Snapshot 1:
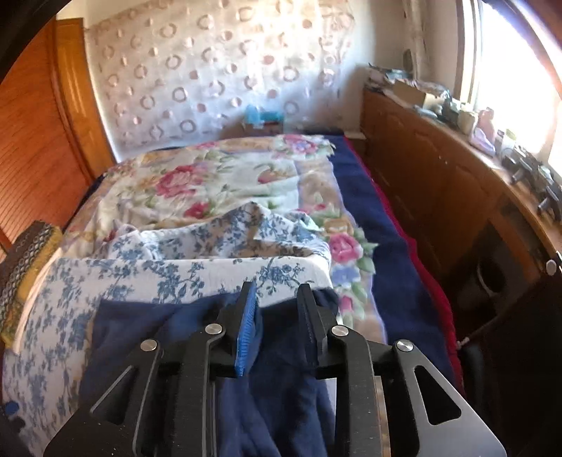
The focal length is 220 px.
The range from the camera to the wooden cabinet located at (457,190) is 768 mm.
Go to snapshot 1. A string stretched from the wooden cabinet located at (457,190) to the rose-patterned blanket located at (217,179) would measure 1150 mm.
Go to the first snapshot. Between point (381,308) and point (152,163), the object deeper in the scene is point (152,163).
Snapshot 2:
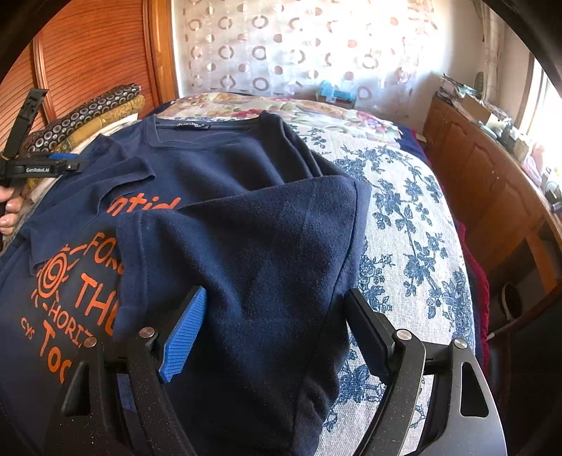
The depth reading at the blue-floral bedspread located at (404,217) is 165 mm.
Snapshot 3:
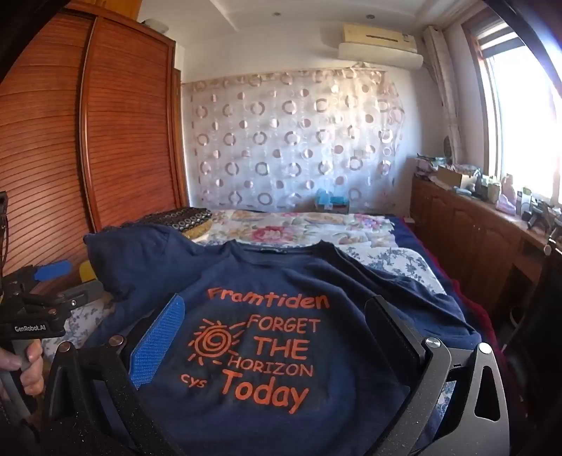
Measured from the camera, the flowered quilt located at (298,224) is 1375 mm away.
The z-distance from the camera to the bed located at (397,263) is 385 mm.
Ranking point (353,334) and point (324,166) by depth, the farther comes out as point (324,166).
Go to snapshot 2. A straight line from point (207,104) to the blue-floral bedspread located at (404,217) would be 1285 mm long.
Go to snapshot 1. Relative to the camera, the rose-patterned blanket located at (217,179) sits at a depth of 917 mm.
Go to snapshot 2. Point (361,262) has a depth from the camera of 138 mm.
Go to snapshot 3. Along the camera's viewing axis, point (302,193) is 2186 mm out.
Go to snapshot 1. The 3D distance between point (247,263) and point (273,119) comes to 1634 mm.
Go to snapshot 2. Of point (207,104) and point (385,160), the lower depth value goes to point (385,160).
